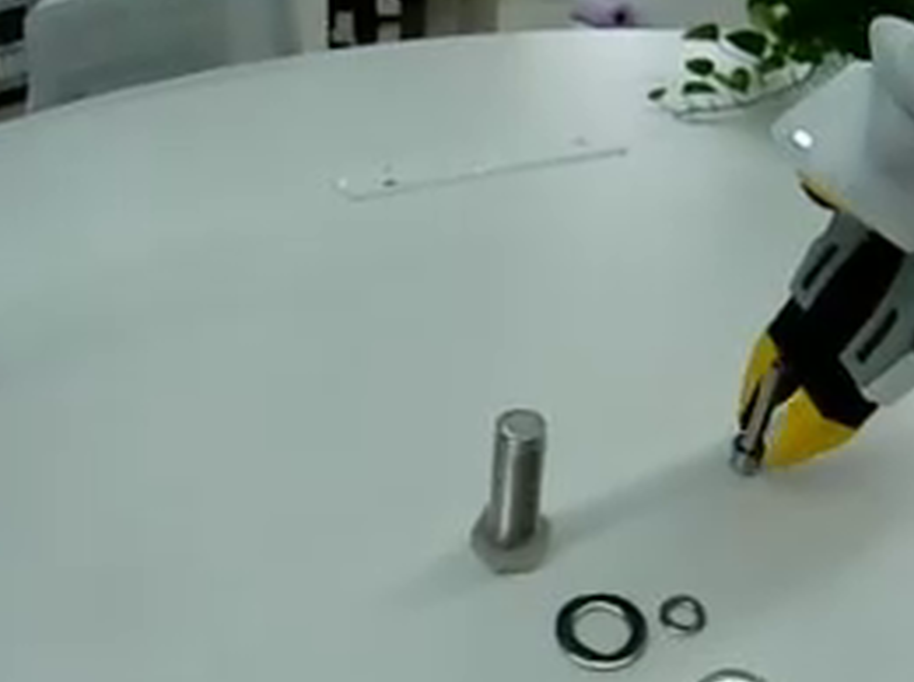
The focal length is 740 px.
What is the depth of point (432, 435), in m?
0.363
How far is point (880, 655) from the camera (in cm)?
27.3
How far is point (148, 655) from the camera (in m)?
0.253
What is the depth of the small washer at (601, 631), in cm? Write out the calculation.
Actual size ≈ 3.4 cm
Edge pixels: (558, 631), (646, 631)
Size in the image = 646 - 558 = 88 px
Depth = focal length × actual size / size in the image = 740 × 3.4 / 88 = 28.6 cm
